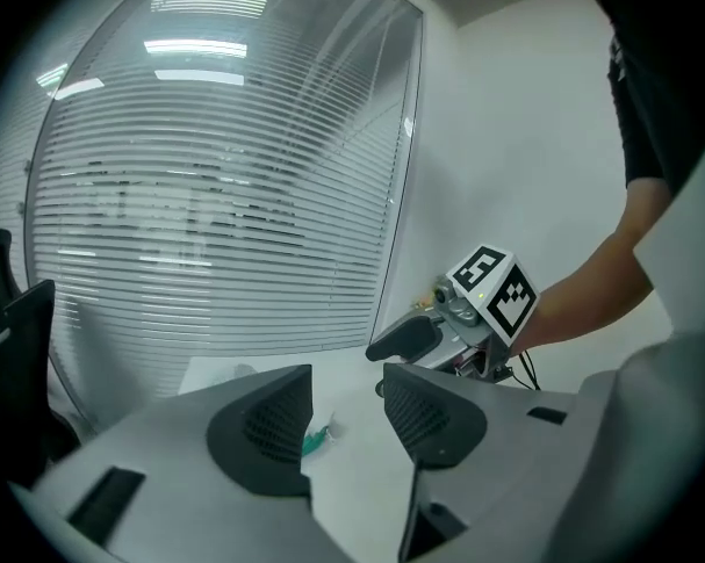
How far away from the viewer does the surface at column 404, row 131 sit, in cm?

44.7 cm

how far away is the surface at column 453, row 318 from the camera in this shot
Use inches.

7.1 in

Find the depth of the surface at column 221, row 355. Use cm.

35.7 cm

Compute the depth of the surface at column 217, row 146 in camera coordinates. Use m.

0.264 m

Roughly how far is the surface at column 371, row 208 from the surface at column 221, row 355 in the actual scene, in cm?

55.7 cm

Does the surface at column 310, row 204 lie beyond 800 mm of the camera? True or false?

false

